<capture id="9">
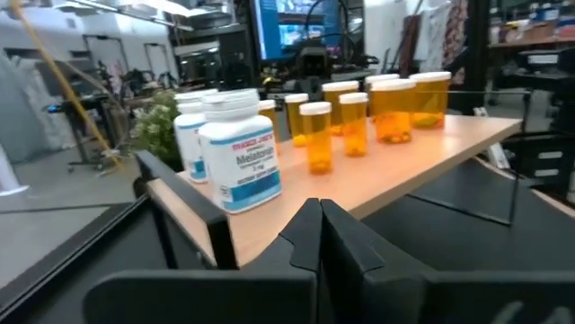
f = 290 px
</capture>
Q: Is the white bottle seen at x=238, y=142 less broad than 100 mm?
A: yes
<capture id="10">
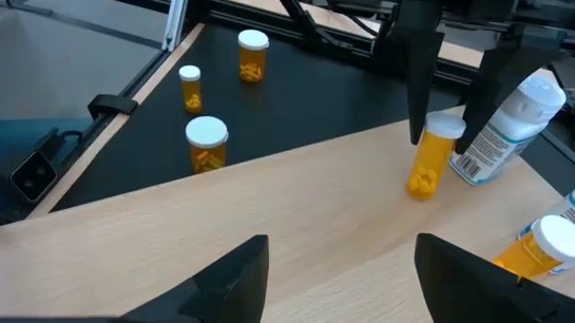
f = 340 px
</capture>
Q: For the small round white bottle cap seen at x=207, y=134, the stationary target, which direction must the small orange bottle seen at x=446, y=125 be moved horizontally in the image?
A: left
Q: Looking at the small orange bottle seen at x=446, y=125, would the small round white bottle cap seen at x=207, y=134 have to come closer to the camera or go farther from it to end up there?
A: closer
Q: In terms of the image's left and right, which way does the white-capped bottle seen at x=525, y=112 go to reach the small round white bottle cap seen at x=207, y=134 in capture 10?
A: left
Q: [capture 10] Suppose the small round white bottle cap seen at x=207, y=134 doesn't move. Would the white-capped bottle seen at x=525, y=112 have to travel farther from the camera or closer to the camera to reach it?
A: farther
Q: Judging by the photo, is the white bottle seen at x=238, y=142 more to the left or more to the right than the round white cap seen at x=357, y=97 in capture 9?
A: left
